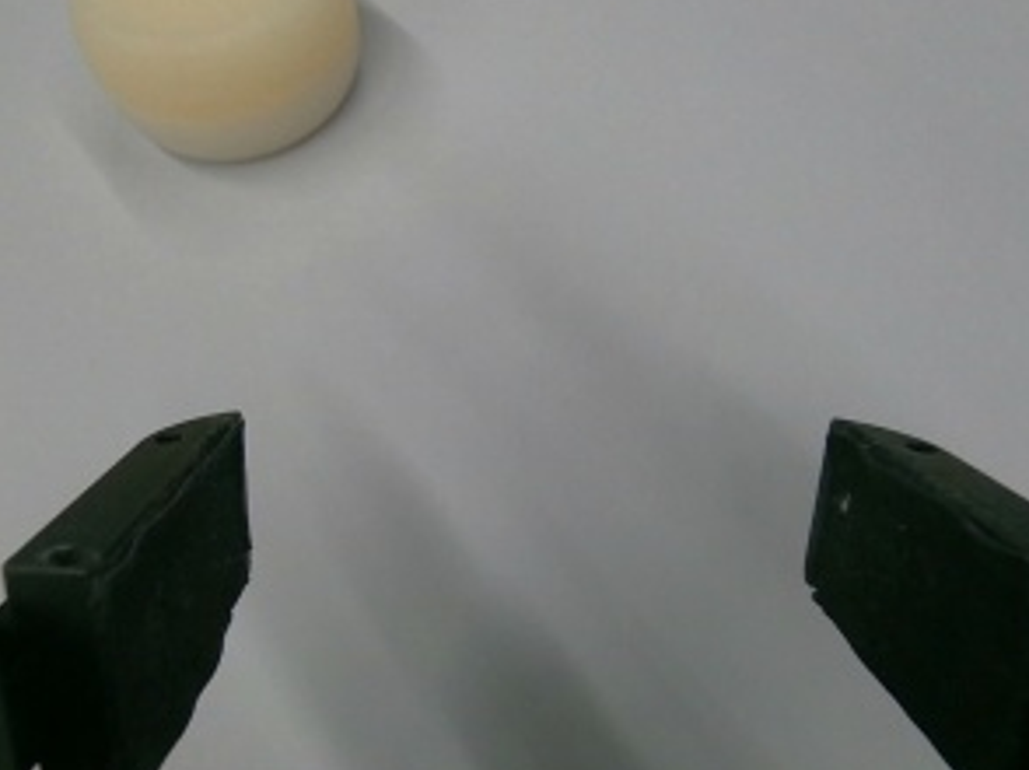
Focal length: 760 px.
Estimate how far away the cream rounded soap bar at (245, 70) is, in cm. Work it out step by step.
Actual size ≈ 5.8 cm
Opposite edges: (92, 70), (355, 70)
Size in pixels = 355 - 92 = 263 px
Depth = focal length * actual size / size in pixels = 760 * 5.8 / 263 = 16.8 cm
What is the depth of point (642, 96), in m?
0.191
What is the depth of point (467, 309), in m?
0.169
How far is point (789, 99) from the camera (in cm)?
18.8
